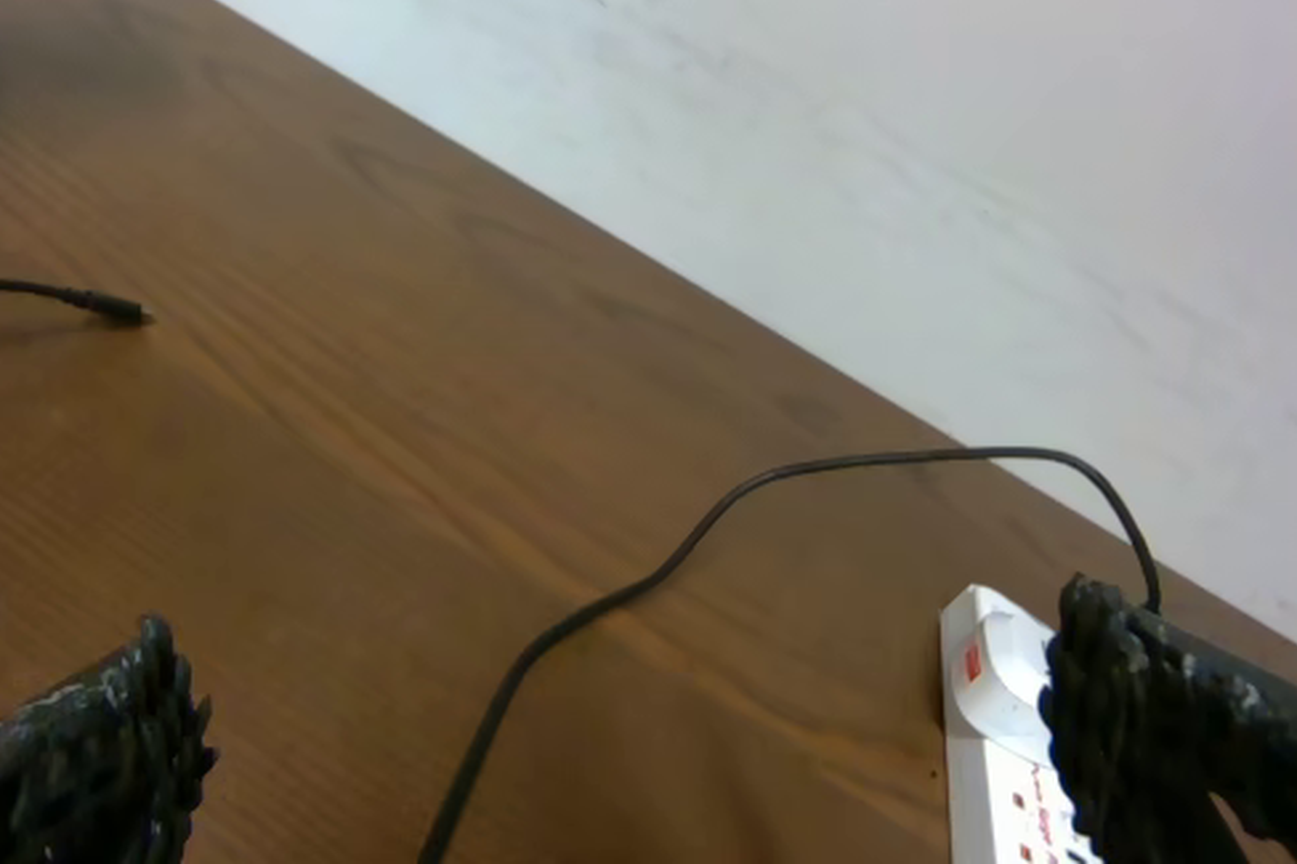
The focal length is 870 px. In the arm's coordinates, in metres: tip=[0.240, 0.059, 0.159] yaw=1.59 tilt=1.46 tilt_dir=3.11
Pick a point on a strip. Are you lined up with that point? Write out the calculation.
Strip: pixel (1003, 721)
Where the gripper would land if lowered vertically: below the image
Offset right in the image ≈ 0.229 m
Offset up in the image ≈ 0.153 m
Image right, in the arm's axes = (cos(yaw), sin(yaw)) = (cos(1.59), sin(1.59)) = (-0.019, 1.000)
Image up, in the arm's axes = (-sin(yaw), cos(yaw)) = (-1.000, -0.019)
Move = offset right · image right + offset up · image up = 0.229 · (-0.019, 1.000) + 0.153 · (-1.000, -0.019) = (-0.157, 0.226) m
New position = tip + move = (0.240, 0.059) + (-0.157, 0.226) = (0.083, 0.285) m
Distance to move = √((-0.157)² + 0.226²) = 0.275 m
Lined up (within 0.02 m)? 0.275 ≥ 0.02, so no
